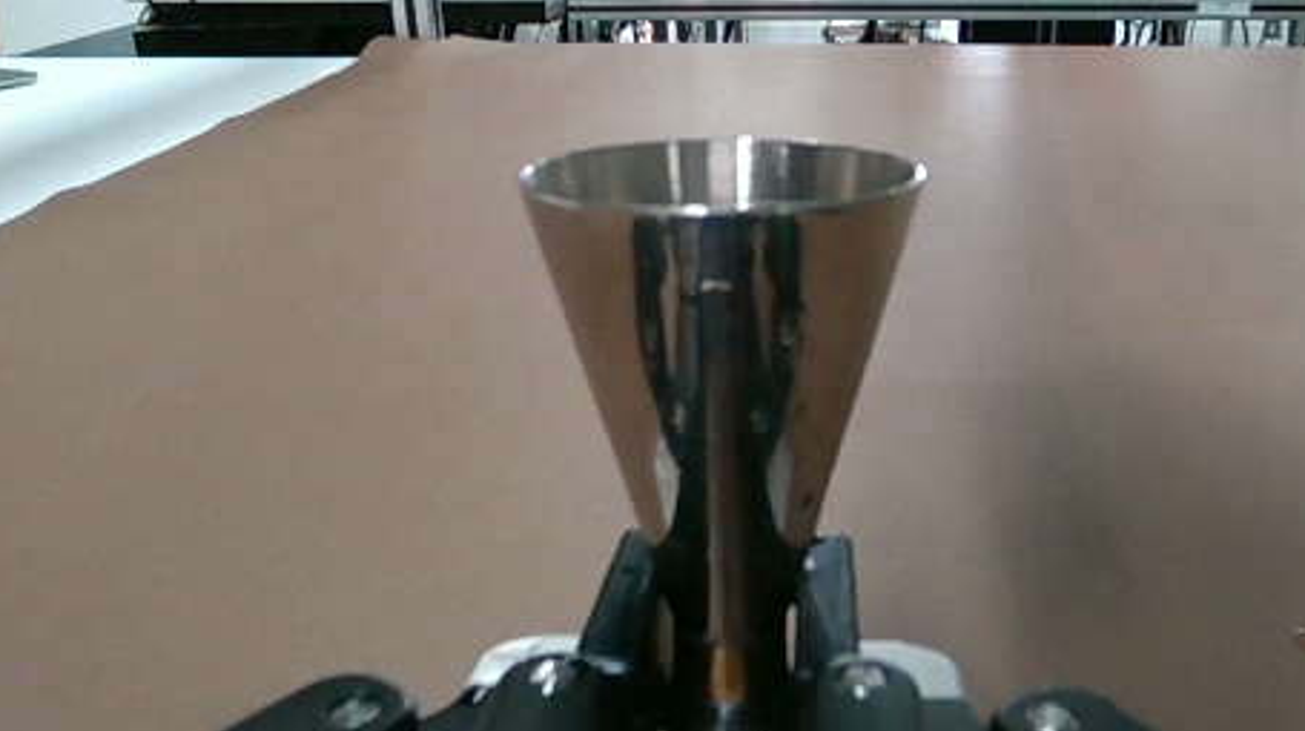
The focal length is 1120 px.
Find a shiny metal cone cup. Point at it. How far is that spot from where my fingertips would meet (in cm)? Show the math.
Where the fingertips would meet: pixel (733, 636), depth ≈ 16.4 cm
Shiny metal cone cup: pixel (721, 268), depth ≈ 11.2 cm
Ahead = object depth − fingertip depth = 11.2 − 16.4 = -5.2 cm
Right of the fingertips ≈ 0.2 cm
Down from the fingertips ≈ -5.7 cm
Total distance = √(ahead² + right² + down²) = √((-5.2)² + 0.2² + (-5.7)²) = 7.7 cm
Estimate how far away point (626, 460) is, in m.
0.13
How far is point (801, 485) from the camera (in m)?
0.13
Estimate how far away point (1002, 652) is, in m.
0.29
